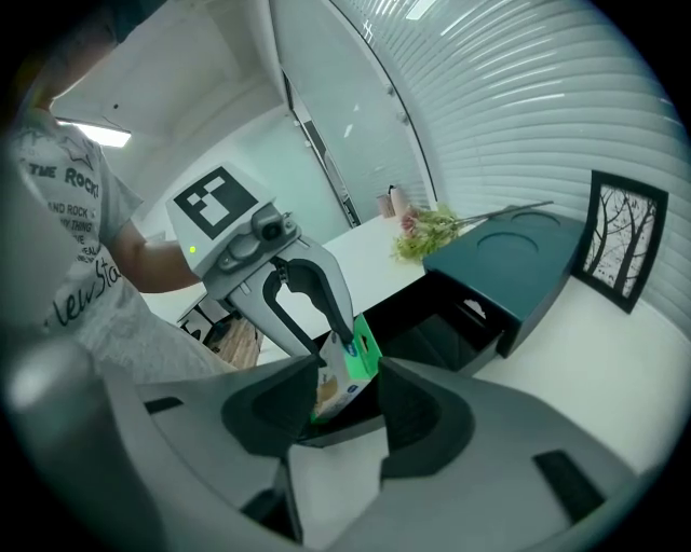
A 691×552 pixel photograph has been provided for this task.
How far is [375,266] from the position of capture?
409mm

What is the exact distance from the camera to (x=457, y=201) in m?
0.399

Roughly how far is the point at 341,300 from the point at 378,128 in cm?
70.0

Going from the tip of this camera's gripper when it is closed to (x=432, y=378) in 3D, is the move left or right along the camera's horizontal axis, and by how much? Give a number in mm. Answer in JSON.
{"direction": "right", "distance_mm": 45}

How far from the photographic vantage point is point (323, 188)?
2.143m

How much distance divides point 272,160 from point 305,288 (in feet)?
8.327

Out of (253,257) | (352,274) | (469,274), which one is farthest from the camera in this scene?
(352,274)

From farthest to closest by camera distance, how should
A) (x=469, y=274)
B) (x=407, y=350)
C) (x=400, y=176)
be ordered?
(x=400, y=176), (x=407, y=350), (x=469, y=274)

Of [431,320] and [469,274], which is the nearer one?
[469,274]

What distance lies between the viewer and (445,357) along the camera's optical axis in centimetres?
17.7

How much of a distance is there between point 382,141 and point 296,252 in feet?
2.188

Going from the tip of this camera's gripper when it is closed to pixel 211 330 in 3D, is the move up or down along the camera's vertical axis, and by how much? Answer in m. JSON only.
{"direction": "down", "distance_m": 0.905}

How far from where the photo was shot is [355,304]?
1.057 ft

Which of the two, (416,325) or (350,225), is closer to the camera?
(416,325)

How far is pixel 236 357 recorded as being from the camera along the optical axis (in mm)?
1600

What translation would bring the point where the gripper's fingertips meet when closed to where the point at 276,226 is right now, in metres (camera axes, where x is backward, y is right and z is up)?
(-0.022, -0.053, 0.095)

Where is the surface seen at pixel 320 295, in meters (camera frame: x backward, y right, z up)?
(-0.176, -0.030, -0.021)

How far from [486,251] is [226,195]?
294 mm

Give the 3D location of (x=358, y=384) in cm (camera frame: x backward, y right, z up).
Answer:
(-12.1, 0.9, -9.0)

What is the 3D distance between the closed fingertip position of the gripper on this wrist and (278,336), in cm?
5.1

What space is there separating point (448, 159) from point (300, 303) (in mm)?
563

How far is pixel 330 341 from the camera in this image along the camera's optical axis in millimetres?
150

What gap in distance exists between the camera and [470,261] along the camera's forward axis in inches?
6.98

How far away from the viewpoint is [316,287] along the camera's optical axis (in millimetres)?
174

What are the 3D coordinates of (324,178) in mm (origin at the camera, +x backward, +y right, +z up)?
(-2089, -329, 1396)

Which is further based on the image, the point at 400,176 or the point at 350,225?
the point at 350,225

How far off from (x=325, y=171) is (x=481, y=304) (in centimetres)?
248.0
